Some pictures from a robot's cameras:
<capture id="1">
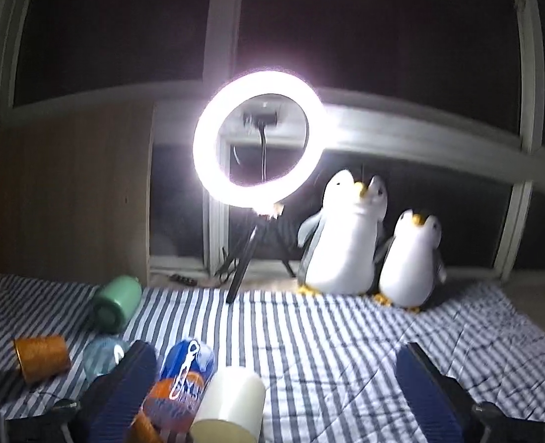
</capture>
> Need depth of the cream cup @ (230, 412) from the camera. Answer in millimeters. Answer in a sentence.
I'd say 278 mm.
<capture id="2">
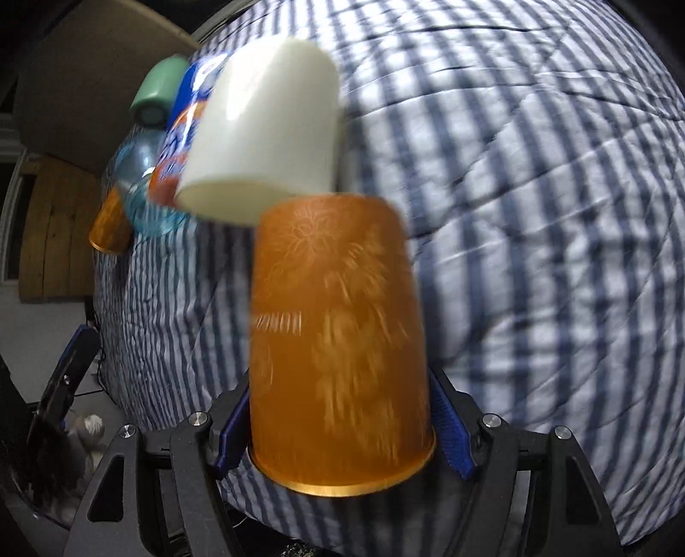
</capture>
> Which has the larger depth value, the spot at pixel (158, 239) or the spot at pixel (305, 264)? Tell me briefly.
The spot at pixel (158, 239).
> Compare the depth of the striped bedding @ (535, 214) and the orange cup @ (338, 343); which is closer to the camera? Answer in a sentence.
That would be the orange cup.
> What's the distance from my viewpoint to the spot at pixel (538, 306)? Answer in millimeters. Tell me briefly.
97 mm or so.
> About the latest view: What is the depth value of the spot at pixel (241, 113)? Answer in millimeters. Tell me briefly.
Maybe 81 mm.
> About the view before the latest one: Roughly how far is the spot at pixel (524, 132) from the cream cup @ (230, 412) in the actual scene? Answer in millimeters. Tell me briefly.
About 1087 mm.
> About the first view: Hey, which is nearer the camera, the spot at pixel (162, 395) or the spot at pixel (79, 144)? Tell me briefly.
The spot at pixel (162, 395), it seems.
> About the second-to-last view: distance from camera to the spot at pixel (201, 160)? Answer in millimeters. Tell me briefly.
About 525 mm.
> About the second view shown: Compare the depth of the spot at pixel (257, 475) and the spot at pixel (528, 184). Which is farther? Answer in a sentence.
The spot at pixel (257, 475) lies farther out.
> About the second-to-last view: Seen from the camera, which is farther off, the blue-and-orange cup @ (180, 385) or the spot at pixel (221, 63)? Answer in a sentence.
I'd go with the spot at pixel (221, 63).
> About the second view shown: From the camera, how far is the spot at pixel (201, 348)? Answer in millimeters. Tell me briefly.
About 201 mm from the camera.
